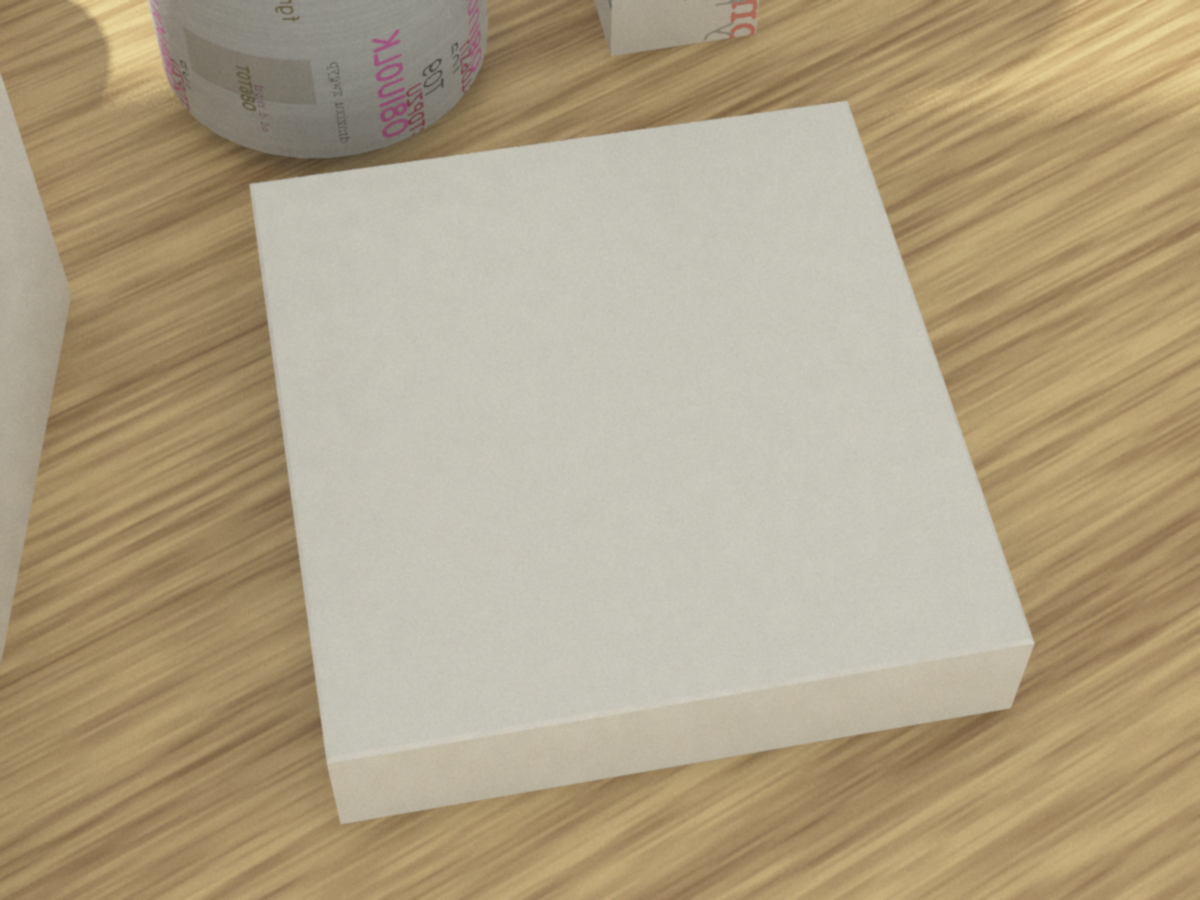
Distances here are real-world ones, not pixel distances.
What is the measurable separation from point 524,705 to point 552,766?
0.062ft

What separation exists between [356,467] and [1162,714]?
165 mm

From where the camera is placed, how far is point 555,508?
1.352ft

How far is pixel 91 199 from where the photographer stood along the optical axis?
490 mm

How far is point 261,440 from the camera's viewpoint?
1.489 ft

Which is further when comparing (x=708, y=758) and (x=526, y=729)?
(x=708, y=758)

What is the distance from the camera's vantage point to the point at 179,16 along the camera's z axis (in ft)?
1.531

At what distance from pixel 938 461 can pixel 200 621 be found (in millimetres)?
150

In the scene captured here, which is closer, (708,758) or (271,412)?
(708,758)

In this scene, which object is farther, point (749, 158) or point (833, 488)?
point (749, 158)

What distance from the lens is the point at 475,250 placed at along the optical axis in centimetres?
44.7

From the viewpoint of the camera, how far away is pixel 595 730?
392 mm

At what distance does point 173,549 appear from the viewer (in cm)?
43.9

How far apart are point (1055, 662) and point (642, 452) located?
0.092 metres

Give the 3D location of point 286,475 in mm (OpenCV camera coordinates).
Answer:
(-66, 5, 449)

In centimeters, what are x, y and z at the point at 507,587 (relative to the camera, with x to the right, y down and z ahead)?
(-1.7, 2.6, 40.2)

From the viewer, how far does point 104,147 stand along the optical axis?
49.9 centimetres

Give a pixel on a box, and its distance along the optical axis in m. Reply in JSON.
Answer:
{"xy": [620, 462], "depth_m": 0.418}
